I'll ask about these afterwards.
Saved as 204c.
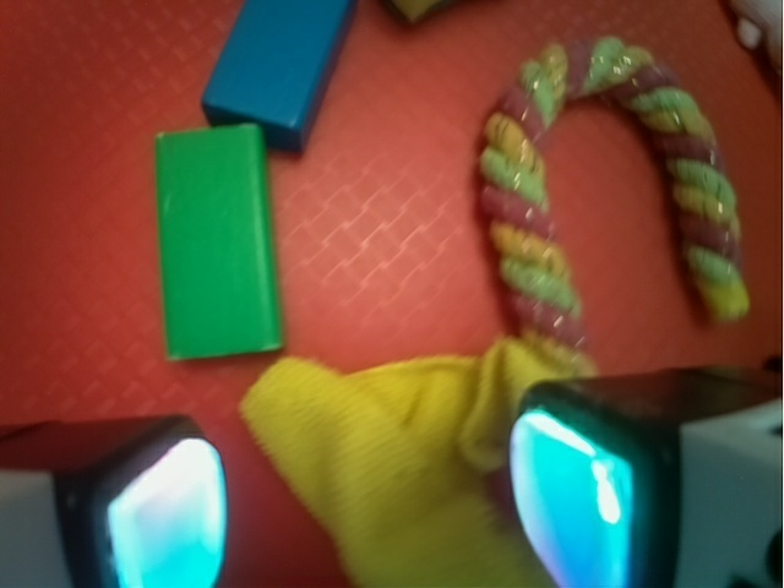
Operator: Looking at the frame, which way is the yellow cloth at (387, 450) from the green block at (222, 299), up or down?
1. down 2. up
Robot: 1
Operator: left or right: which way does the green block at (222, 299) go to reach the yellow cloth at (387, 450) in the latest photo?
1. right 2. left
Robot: 1
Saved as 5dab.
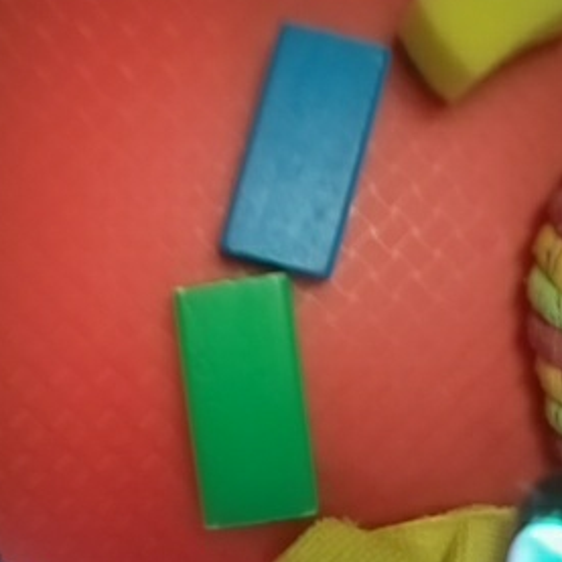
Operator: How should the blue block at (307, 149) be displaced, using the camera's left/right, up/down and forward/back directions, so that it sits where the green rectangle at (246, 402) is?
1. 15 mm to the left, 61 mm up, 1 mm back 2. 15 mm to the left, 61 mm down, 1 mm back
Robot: 2
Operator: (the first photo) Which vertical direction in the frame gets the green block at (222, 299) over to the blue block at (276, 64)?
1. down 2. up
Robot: 2
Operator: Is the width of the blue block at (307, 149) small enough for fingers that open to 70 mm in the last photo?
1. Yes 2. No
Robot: 1
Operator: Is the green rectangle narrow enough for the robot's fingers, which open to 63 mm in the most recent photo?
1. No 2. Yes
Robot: 2
